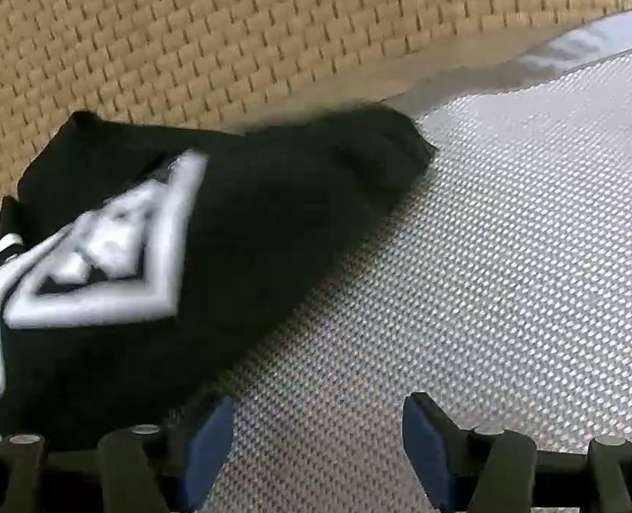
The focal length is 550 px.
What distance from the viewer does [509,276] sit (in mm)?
208

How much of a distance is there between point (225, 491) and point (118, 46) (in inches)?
11.03

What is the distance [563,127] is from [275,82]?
176 mm

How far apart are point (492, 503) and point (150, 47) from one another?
333mm

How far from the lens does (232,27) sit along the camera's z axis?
31.5cm

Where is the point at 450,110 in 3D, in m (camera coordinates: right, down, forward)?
(0.073, -0.080, 0.284)

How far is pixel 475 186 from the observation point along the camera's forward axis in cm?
24.6

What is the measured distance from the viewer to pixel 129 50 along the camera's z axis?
0.326 meters

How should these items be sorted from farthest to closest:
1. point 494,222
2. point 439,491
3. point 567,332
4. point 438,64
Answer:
point 438,64, point 494,222, point 567,332, point 439,491

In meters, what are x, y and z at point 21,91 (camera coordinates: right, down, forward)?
(-0.214, -0.122, 0.346)

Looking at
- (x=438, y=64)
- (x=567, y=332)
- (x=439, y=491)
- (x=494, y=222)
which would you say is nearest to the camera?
(x=439, y=491)

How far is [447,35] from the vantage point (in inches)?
12.05

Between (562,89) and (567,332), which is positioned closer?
(567,332)

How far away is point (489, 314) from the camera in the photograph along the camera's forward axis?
0.201 metres

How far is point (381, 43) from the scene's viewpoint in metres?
0.315

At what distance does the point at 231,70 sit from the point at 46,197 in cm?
15.0

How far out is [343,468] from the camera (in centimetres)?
18.2

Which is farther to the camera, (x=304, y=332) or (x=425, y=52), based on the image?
(x=425, y=52)

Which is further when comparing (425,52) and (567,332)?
(425,52)

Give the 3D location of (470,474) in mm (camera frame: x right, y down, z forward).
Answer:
(27, 38, 87)

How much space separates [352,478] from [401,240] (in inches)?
4.26

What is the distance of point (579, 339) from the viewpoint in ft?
0.585
